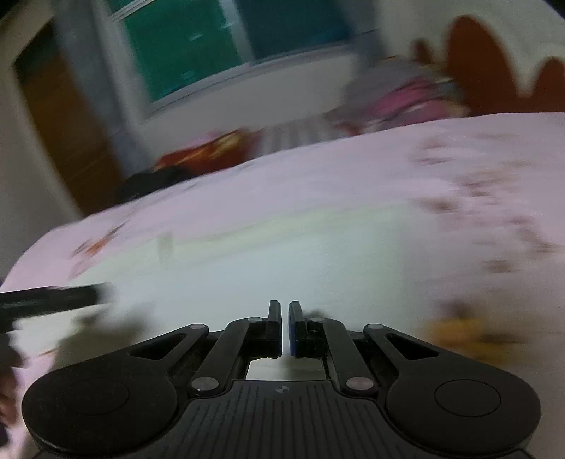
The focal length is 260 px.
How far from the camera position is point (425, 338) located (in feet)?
0.49

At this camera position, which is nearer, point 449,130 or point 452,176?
point 452,176

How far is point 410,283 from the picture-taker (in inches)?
7.20

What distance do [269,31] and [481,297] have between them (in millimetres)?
1898

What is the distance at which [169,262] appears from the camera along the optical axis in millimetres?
290

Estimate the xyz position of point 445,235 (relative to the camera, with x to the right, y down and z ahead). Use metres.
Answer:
(0.148, -0.008, 0.208)

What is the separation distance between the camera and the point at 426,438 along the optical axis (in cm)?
3.5

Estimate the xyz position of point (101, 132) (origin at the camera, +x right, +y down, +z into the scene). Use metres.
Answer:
(-1.452, -0.896, 1.591)

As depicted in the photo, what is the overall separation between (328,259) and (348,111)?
54.42 inches

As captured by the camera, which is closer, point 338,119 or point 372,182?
point 372,182

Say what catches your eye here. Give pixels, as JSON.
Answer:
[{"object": "window", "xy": [230, 46]}]

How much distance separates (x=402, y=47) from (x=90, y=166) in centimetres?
258.8

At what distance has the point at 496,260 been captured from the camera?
0.560ft

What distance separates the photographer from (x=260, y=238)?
27.6 cm

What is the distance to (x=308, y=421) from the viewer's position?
1.76 inches

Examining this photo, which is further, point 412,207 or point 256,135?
point 256,135

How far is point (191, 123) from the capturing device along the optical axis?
1668 millimetres

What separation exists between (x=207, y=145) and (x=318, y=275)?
1.34 metres
